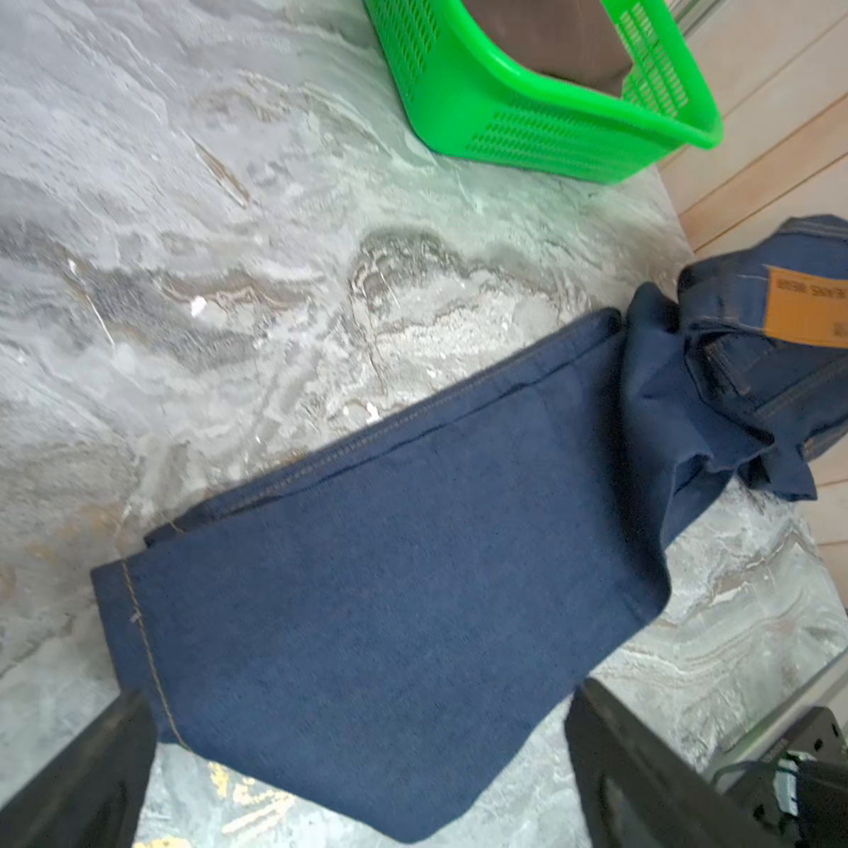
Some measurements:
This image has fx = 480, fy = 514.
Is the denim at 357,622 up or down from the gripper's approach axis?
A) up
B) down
B) down
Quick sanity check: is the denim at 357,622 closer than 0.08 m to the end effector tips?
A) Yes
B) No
B) No
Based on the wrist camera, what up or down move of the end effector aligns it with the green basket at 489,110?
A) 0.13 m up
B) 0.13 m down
A) 0.13 m up
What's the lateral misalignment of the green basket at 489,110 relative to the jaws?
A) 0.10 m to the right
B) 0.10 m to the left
A) 0.10 m to the right
